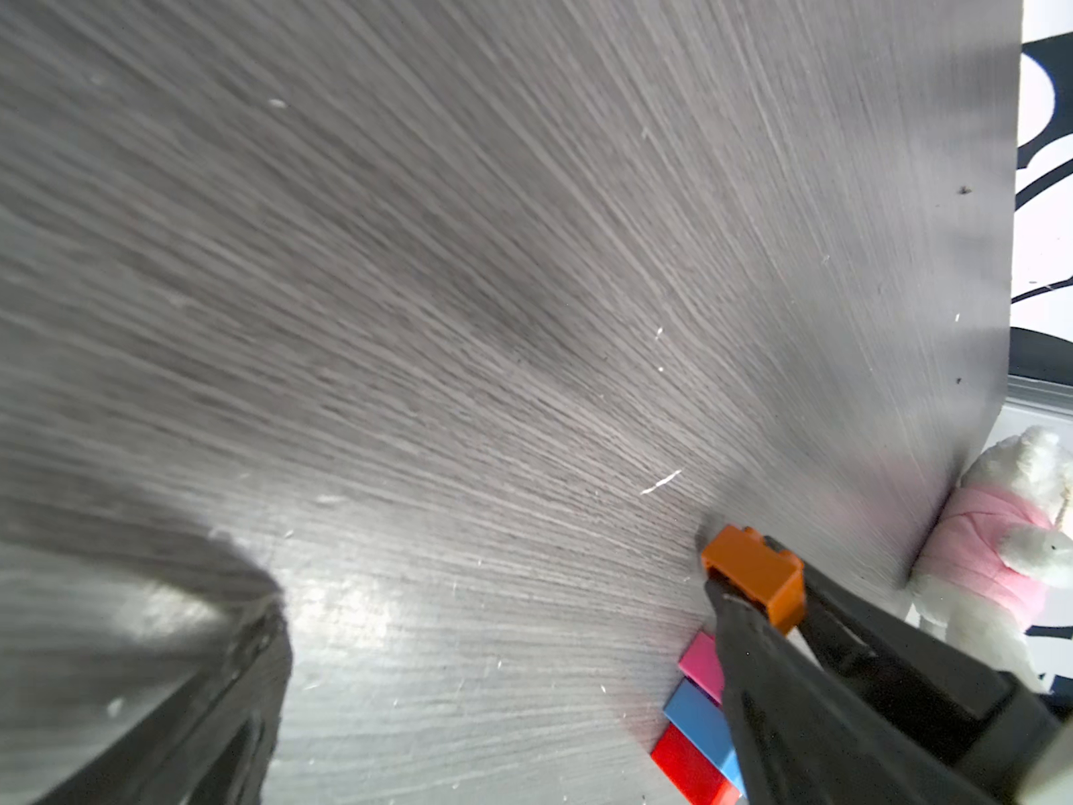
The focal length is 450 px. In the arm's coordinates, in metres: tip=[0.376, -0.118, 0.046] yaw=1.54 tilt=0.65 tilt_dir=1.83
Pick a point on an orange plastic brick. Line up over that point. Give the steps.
Orange plastic brick: pixel (762, 571)
Spot straight below the gripper: (430, 568)
Gap right in the image ≈ 0.121 m
Gap up in the image ≈ -0.036 m
Image right, in the arm's axes = (cos(yaw), sin(yaw)) = (cos(1.54), sin(1.54)) = (0.031, 1.000)
Image up, in the arm's axes = (-sin(yaw), cos(yaw)) = (-1.000, 0.031)
Move = gap right · image right + gap up · image up = 0.121 · (0.031, 1.000) + (-0.036) · (-1.000, 0.031) = (0.040, 0.120) m
Goal = tip + move = (0.376, -0.118) + (0.040, 0.120) = (0.416, 0.002) m
Distance to move = √(0.040² + 0.120²) = 0.126 m
Lined up before moving (within 0.02 m)? 0.126 ≥ 0.02, so no
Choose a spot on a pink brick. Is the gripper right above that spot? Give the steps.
Pink brick: pixel (699, 663)
Spot straight below the gripper: (430, 568)
Gap right in the image ≈ 0.135 m
Gap up in the image ≈ -0.107 m
Image right, in the arm's axes = (cos(yaw), sin(yaw)) = (cos(1.54), sin(1.54)) = (0.031, 1.000)
Image up, in the arm's axes = (-sin(yaw), cos(yaw)) = (-1.000, 0.031)
Move = gap right · image right + gap up · image up = 0.135 · (0.031, 1.000) + (-0.107) · (-1.000, 0.031) = (0.111, 0.132) m
Goal = tip + move = (0.376, -0.118) + (0.111, 0.132) = (0.487, 0.014) m
Distance to move = √(0.111² + 0.132²) = 0.172 m
Lined up (within 0.02 m)? 0.172 ≥ 0.02, so no
